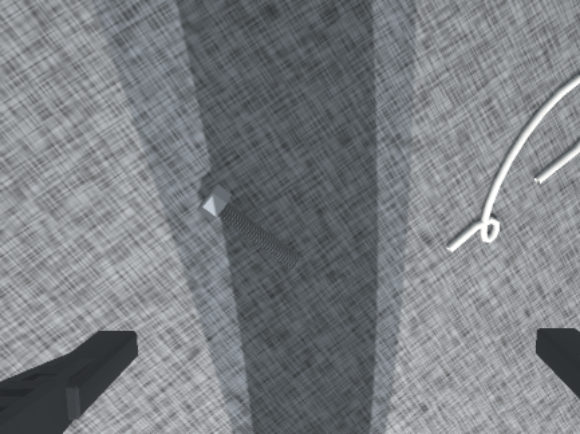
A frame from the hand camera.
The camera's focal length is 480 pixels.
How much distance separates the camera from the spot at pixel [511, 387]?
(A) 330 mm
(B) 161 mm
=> A
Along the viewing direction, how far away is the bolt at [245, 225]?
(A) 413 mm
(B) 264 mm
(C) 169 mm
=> B
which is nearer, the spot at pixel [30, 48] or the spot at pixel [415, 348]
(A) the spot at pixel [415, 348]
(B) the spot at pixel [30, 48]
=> B
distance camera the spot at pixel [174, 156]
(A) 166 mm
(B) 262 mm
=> B
